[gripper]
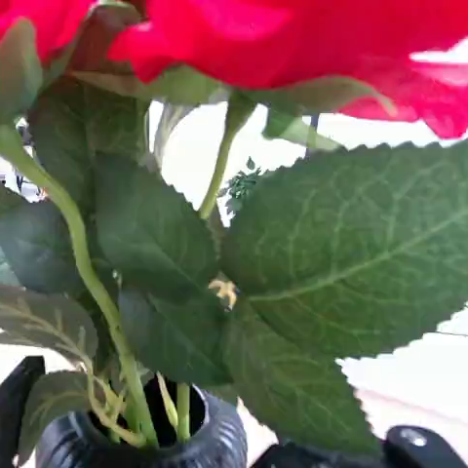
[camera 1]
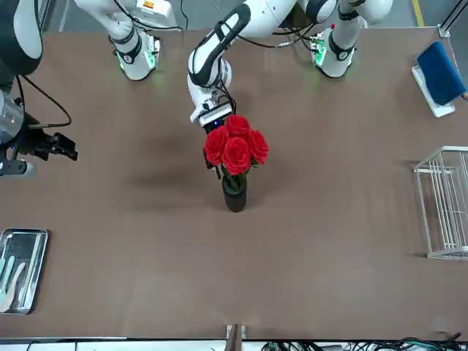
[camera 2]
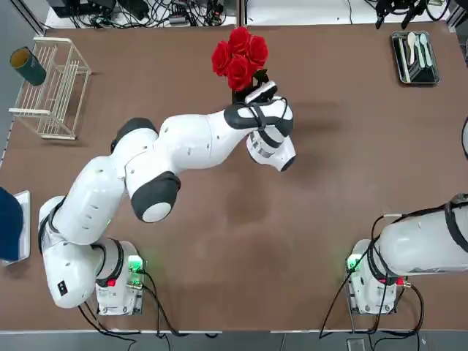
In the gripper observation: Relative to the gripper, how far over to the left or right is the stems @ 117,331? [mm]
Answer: I'd say 13 millimetres to the left.
